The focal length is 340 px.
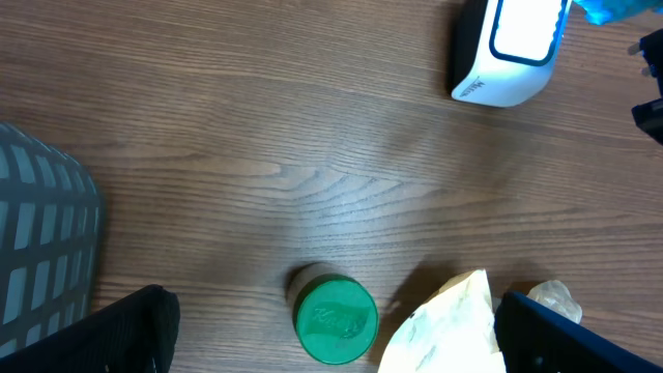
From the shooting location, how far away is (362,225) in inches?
13.97

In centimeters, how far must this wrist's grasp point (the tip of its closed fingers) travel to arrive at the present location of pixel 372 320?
18.7

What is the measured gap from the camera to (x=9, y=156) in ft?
0.54

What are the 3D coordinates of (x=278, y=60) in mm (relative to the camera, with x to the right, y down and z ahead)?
(-57, -133, 350)

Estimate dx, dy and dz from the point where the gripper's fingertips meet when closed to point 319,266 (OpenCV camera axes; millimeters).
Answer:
(-13, 45, 240)

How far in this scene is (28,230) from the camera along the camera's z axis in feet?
0.57

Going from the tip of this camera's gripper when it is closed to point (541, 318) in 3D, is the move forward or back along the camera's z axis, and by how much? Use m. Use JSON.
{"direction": "back", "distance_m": 0.019}

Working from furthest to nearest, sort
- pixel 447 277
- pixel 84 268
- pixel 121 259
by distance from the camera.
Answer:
pixel 447 277 → pixel 121 259 → pixel 84 268

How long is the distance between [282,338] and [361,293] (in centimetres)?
11.8

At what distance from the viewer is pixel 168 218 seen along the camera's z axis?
1.042 feet

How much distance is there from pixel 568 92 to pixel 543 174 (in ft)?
0.37

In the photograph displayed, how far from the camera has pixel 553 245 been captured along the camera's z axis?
40.1 centimetres

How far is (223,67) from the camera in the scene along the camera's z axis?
0.34 meters

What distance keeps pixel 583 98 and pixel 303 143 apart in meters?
0.37

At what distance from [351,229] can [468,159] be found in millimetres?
160

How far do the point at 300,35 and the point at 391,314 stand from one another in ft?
1.02

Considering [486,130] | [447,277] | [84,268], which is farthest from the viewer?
[486,130]

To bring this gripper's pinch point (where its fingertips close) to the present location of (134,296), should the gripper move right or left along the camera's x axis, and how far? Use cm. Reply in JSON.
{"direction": "left", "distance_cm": 4.9}

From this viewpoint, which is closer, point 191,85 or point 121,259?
point 121,259

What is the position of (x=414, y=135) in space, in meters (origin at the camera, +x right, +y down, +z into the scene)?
(0.091, -0.058, 0.375)

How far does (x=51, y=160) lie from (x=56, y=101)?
13.3 centimetres

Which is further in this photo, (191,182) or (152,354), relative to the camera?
(191,182)

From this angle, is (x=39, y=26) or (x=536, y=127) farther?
(x=536, y=127)

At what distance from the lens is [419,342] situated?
0.32 meters

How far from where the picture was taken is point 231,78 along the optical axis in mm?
339

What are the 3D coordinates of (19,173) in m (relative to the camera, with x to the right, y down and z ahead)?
(-0.157, -0.007, 0.166)

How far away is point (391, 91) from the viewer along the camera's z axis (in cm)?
37.3
